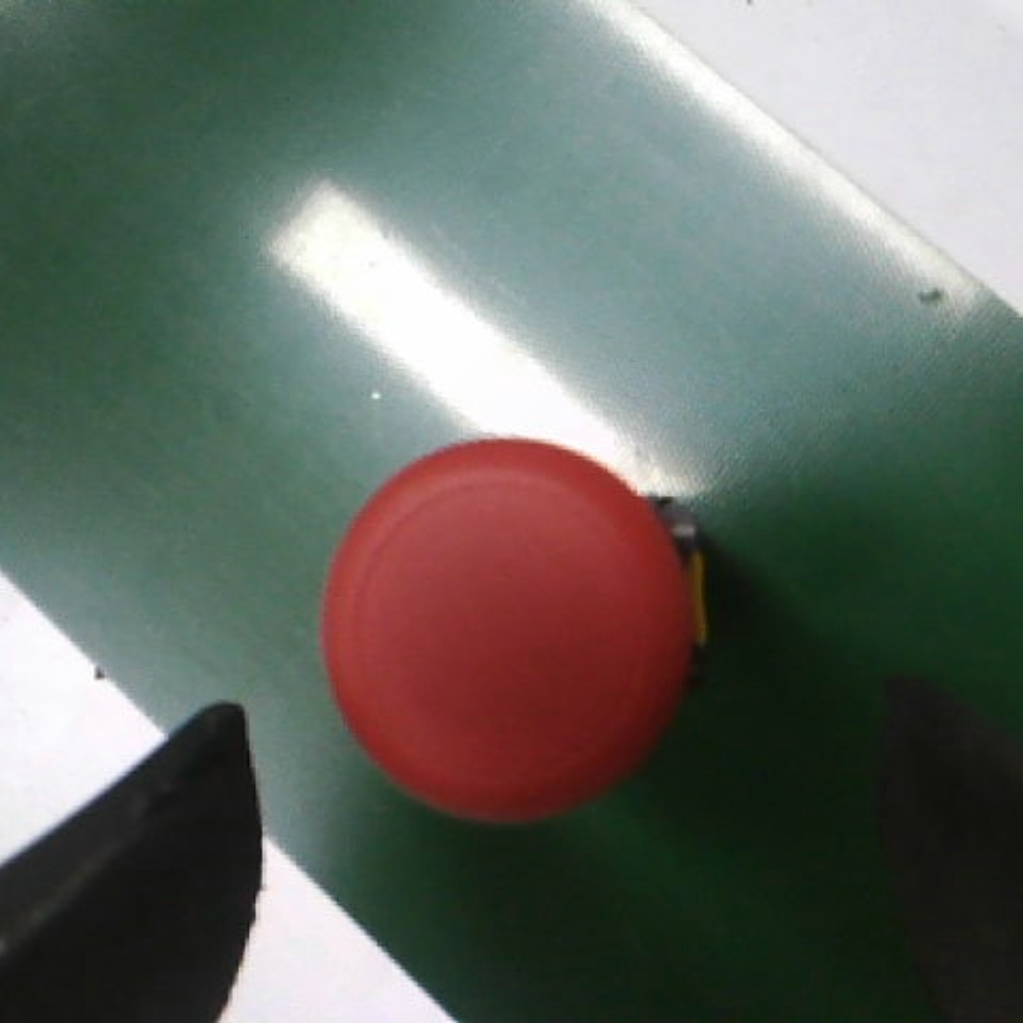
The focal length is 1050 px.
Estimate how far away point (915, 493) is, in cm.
17.2
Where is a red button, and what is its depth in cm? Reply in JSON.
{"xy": [508, 619], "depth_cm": 9.6}
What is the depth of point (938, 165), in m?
0.246
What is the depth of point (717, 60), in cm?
25.5
